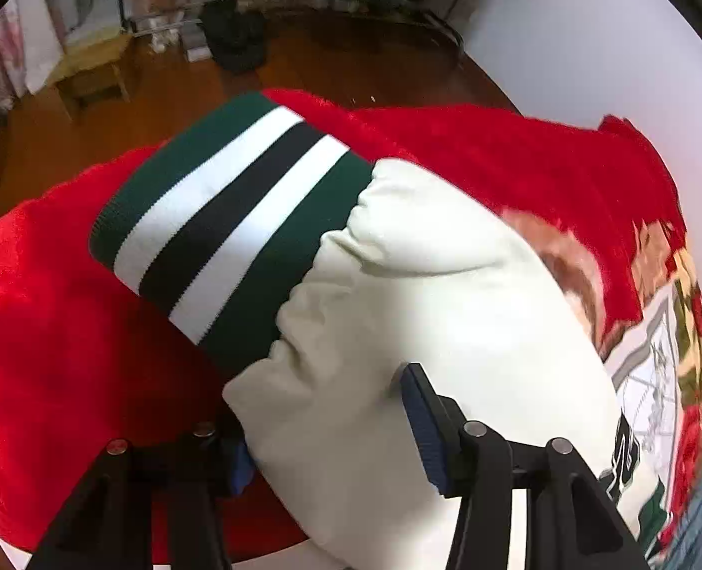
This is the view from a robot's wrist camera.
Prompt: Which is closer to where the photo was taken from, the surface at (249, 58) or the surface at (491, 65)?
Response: The surface at (249, 58)

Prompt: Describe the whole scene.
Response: A cream garment with a striped, ribbed band lies across a bright red, plush-looking fabric, with two black gripper fingers reaching in from the bottom edge. Behind it is a dark reddish-brown floor with a small wooden stool and some dark items, and a pale wall is at the upper right.

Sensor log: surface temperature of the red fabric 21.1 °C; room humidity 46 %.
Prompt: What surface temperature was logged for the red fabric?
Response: The red fabric's logged surface temperature was 21.1 °C.

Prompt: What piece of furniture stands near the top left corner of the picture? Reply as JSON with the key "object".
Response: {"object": "wooden stool"}

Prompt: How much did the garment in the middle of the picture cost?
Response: Can't tell from the photo.

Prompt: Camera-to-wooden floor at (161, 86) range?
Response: 0.558 m

